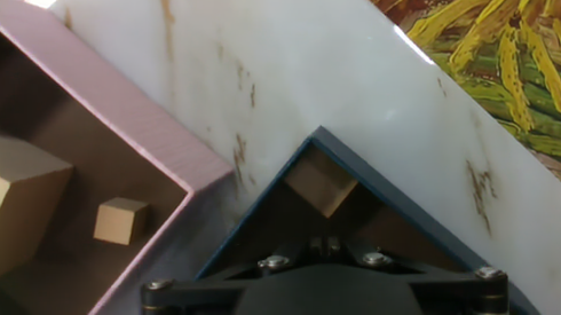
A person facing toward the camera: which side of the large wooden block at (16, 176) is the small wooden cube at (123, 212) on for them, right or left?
Left.
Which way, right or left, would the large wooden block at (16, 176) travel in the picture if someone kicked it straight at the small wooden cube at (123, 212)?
Right.
